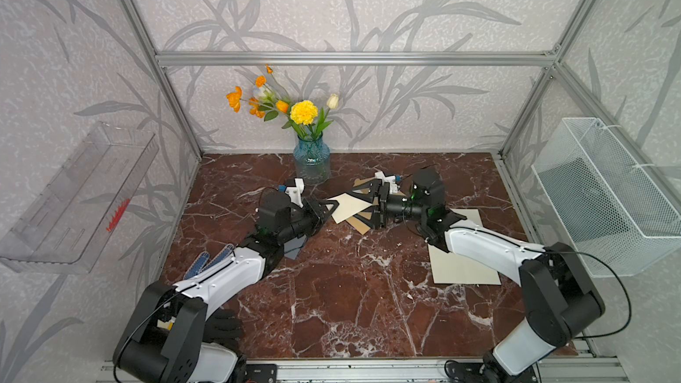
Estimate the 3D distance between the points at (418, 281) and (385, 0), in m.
0.775
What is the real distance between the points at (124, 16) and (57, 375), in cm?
85.0
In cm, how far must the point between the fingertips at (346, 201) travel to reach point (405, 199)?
14.4
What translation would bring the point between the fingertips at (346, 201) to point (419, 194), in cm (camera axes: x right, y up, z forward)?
15.2, 2.3, -10.9
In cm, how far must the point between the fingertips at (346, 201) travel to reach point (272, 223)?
21.2
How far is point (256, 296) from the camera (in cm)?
88.1
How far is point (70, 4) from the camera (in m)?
0.685
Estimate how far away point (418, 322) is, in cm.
84.2
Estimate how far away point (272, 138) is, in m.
1.236
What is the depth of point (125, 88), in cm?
86.7
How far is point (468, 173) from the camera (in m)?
1.176
